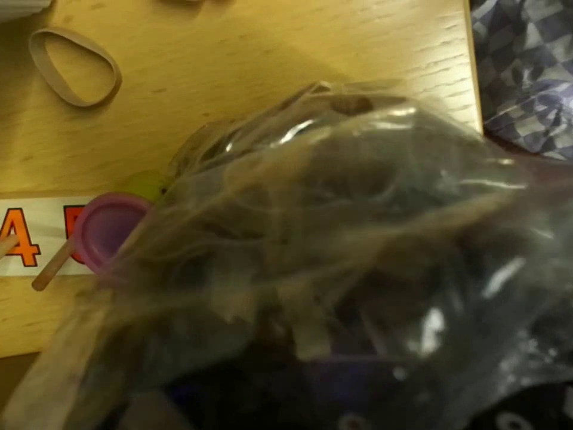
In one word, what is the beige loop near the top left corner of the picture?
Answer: Band
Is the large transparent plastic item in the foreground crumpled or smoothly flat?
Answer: The large transparent plastic item is crumpled.
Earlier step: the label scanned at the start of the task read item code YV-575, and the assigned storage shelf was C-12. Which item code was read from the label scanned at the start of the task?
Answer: The item code read from the label was YV-575.
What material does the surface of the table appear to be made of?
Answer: The surface of the table appears to be made of light-coloured wood.
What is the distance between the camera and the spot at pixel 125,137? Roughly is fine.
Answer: ~25 cm
